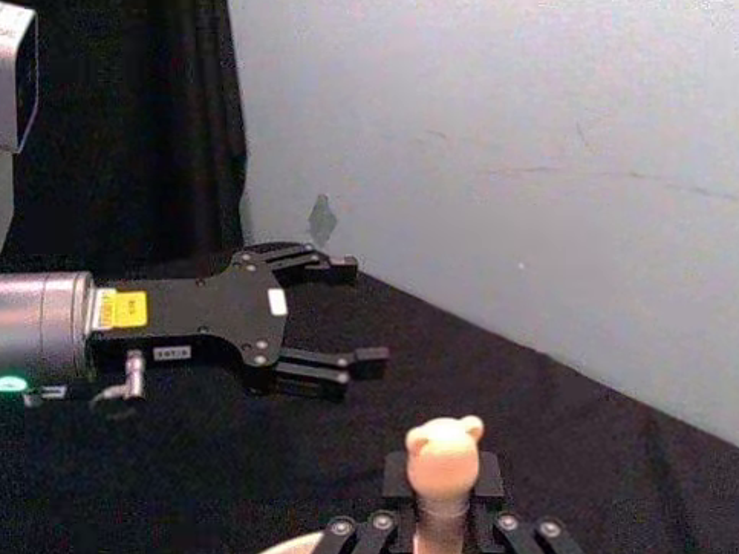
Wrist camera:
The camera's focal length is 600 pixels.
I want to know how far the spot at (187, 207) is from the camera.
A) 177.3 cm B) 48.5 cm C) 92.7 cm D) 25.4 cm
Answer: C) 92.7 cm
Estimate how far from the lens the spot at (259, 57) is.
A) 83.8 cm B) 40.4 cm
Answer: A) 83.8 cm
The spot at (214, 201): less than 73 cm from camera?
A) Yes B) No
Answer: B) No
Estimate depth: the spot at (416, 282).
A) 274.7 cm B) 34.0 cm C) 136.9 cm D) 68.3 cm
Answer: D) 68.3 cm
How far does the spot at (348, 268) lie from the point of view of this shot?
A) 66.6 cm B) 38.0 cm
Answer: B) 38.0 cm
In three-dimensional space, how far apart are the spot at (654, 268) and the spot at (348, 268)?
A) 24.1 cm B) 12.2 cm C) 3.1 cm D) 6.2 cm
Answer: A) 24.1 cm
